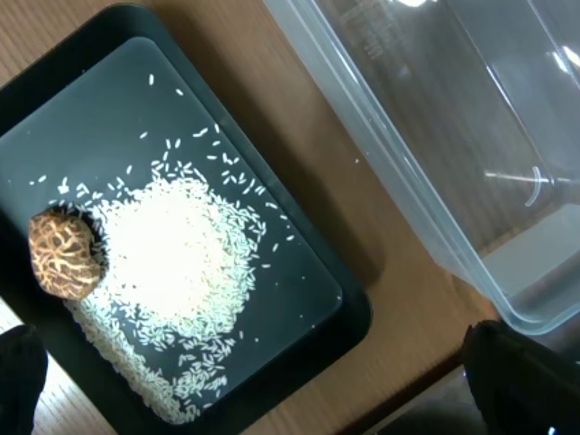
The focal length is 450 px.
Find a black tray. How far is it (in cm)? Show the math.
Position in the image: (56, 127)
Endpoints: (15, 79), (267, 408)
Apparent span = √((267 - 15)² + (408 - 79)²) = 414 px
Actual span ≈ 28.4 cm
Distance from the camera = focal length · actual span / apparent span = 450 · 28.4 / 414 = 30.9 cm
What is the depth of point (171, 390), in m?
0.332
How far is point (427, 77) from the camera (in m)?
0.329
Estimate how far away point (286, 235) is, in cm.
32.9
